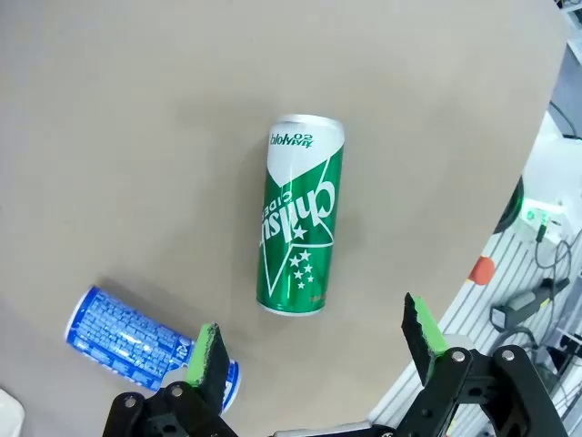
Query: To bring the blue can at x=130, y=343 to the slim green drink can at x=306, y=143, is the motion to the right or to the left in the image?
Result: right
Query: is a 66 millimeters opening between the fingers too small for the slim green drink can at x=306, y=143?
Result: no
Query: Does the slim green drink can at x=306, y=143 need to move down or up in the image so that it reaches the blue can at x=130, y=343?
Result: down
